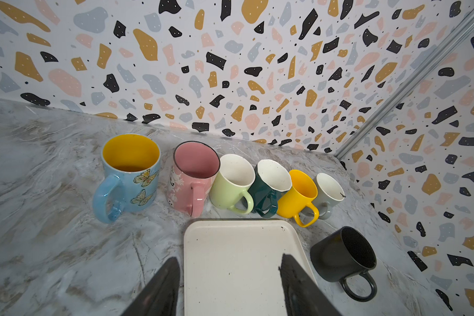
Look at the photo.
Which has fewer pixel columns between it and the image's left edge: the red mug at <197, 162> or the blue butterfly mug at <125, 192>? the blue butterfly mug
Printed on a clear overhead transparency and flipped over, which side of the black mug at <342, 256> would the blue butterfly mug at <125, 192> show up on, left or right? right
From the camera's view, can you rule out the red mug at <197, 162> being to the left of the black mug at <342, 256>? no
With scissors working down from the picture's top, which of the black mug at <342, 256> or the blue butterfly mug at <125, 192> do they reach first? the blue butterfly mug
